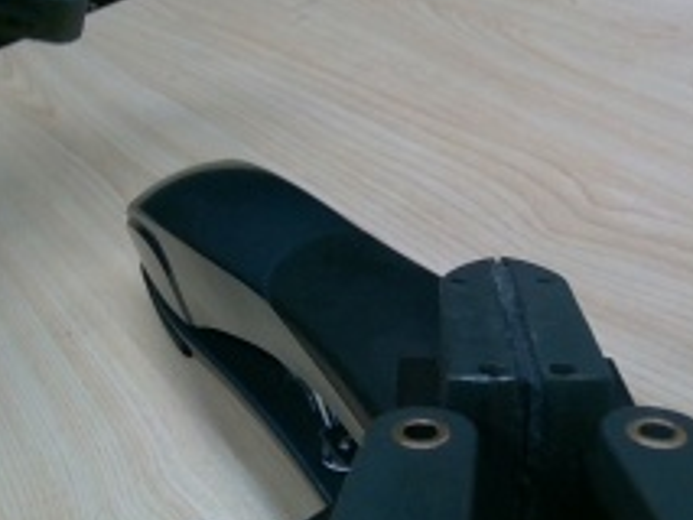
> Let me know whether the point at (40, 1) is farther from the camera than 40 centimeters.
Nope.
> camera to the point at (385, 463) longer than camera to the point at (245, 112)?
Nope.
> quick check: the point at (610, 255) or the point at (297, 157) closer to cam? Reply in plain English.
the point at (610, 255)
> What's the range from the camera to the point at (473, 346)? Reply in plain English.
Depth: 8.0 centimeters.
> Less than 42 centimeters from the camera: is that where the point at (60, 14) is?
Yep.
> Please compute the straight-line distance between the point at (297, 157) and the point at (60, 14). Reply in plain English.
Somewhere around 11.9 centimeters.
